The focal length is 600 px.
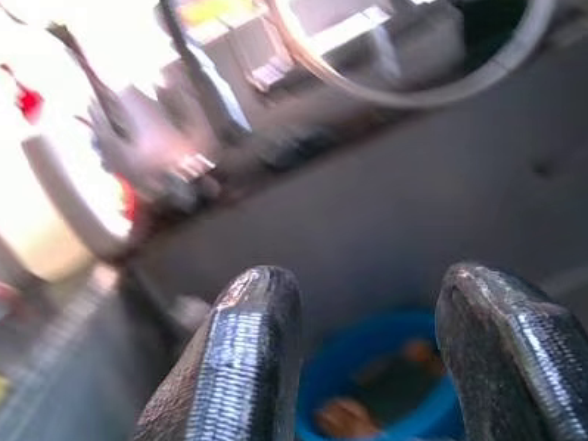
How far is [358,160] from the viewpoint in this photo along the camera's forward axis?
524mm

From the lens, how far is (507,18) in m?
0.52

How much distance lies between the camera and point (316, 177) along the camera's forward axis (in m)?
0.53

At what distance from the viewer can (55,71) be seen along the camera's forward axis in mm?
551

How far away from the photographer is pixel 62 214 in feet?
1.75

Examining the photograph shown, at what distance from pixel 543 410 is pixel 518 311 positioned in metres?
0.01

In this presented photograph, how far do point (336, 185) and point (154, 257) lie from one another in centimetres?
18.2

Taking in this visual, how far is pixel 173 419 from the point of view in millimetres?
61

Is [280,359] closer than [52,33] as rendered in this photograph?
Yes

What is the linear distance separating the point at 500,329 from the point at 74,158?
1.656ft

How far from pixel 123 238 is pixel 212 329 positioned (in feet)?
1.60

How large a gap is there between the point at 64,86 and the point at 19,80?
3.7 cm

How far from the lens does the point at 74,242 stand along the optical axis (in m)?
0.56

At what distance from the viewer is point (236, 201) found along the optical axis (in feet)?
1.76

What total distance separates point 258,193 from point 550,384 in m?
0.48

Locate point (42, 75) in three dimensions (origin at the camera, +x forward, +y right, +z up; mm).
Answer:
(545, -226, 130)

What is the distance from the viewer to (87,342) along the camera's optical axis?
1.439ft

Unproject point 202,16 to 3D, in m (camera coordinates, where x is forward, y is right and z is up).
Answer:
(0.575, -0.087, 0.195)

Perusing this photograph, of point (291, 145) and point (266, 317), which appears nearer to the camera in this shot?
point (266, 317)

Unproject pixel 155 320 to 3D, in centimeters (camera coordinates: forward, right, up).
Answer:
(54.0, -12.6, -9.2)
